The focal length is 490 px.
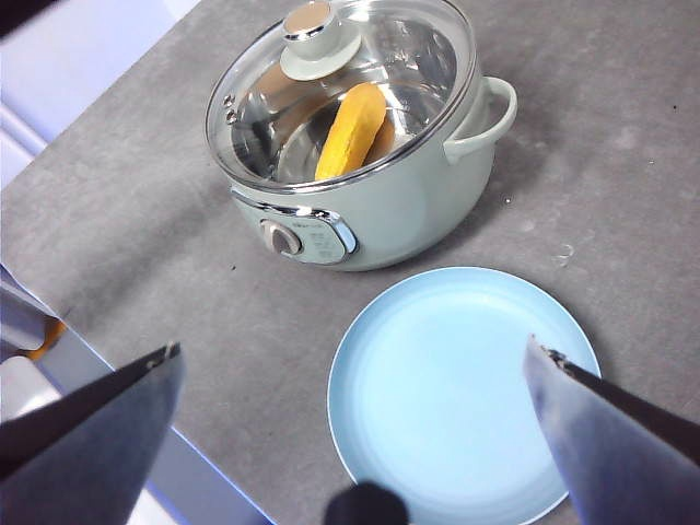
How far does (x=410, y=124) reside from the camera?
1.675 ft

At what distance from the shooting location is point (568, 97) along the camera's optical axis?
19.76 inches

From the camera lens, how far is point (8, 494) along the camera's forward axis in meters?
0.071

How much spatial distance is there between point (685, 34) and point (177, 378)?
1.927ft

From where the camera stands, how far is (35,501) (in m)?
0.077

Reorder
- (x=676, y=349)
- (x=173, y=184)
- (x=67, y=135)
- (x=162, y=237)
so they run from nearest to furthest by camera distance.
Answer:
(x=676, y=349)
(x=162, y=237)
(x=173, y=184)
(x=67, y=135)

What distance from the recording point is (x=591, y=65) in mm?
515

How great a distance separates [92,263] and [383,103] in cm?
40.0

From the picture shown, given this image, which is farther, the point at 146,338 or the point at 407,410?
the point at 146,338

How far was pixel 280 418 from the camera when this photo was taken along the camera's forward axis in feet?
1.381

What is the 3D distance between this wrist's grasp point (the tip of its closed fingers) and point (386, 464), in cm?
26.8

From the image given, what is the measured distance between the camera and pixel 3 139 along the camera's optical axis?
51.87 inches

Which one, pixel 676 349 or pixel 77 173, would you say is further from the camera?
pixel 77 173

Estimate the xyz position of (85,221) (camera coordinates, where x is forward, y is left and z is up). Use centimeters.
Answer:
(65.1, 35.8, 5.2)

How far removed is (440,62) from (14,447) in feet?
1.438

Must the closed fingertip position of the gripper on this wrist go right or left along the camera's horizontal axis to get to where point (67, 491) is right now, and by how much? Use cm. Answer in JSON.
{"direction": "left", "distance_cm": 5.0}

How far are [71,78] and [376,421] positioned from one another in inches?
56.21

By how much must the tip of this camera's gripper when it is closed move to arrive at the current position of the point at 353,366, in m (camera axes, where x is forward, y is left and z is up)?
(0.279, 0.004, -0.063)

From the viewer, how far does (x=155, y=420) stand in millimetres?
113

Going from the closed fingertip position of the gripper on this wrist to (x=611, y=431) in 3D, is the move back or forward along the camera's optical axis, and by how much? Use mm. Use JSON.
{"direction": "back", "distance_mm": 37}

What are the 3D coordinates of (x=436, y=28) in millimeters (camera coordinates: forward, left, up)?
(428, -67, 201)

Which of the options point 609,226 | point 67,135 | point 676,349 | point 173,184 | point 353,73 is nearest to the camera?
point 676,349

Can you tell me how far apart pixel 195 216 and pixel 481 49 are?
1.287 feet

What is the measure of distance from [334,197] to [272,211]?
58mm

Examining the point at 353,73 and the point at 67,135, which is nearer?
the point at 353,73

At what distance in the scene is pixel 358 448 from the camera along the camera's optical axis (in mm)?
378

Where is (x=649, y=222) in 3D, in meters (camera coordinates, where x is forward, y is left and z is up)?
(0.407, -0.238, 0.032)
